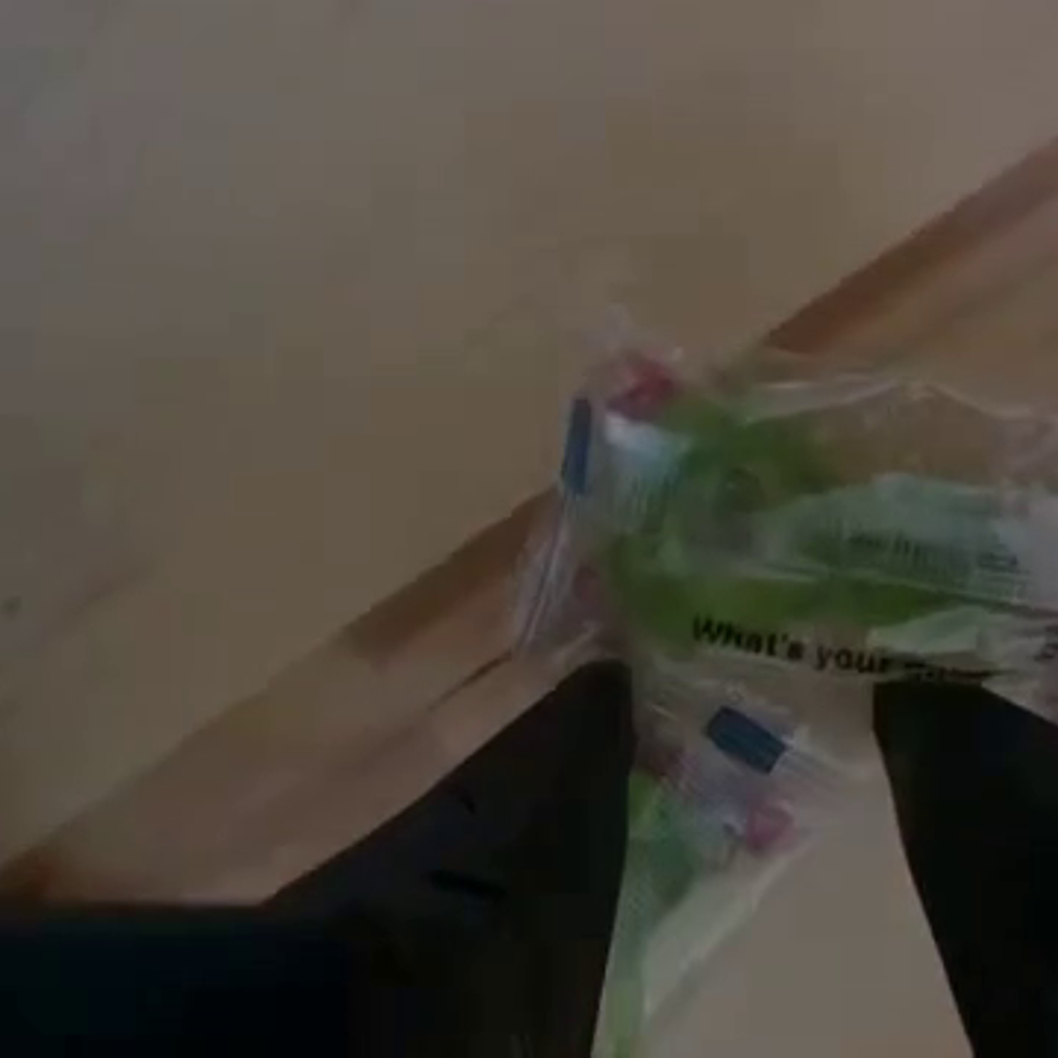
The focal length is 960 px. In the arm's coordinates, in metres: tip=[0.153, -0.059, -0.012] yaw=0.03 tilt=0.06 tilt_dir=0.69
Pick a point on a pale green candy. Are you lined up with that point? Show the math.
Pale green candy: pixel (891, 545)
Going straight down, the gripper lands at: (747, 704)
Error right in the picture ≈ 0.014 m
Error up in the picture ≈ 0.022 m
Picture right, in the arm's axes = (cos(yaw), sin(yaw)) = (cos(0.03), sin(0.03)) = (1.000, 0.030)
Picture up, in the arm's axes = (-sin(yaw), cos(yaw)) = (-0.030, 1.000)
Move = error right × picture right + error up × picture up = 0.014 × (1.000, 0.030) + 0.022 × (-0.030, 1.000) = (0.013, 0.022) m
New position = tip + move = (0.153, -0.059) + (0.013, 0.022) = (0.166, -0.037) m
Length of the move = √(0.013² + 0.022²) = 0.026 m
Lined up (within 0.02 m)? 0.026 ≥ 0.02, so no
